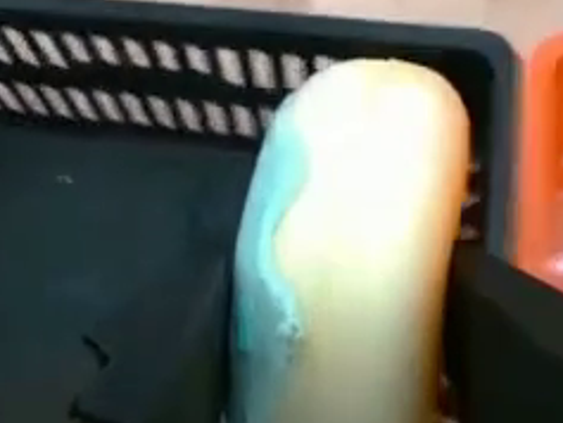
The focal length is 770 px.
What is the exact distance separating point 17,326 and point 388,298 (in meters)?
0.130

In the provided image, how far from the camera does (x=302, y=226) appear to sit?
0.092 metres

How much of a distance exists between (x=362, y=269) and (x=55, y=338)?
123 mm

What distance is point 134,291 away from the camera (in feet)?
0.628

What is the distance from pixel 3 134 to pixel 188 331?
14.4 centimetres

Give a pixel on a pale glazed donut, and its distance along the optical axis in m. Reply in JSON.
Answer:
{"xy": [352, 279], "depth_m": 0.090}

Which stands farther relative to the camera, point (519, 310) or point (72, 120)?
point (72, 120)

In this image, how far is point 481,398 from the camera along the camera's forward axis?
3.65 inches

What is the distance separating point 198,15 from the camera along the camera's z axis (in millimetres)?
151

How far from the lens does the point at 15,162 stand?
0.201 m

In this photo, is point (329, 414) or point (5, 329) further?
point (5, 329)

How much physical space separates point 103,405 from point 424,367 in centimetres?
4.3

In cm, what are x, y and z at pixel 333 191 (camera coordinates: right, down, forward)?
(0.6, -0.3, 9.3)

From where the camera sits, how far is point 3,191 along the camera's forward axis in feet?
0.657

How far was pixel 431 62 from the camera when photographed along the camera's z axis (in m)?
0.149

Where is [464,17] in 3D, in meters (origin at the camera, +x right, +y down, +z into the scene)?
(0.047, -0.050, 0.198)

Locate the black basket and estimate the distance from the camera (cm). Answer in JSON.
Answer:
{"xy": [3, 243], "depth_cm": 19.7}

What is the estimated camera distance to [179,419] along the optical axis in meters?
0.074
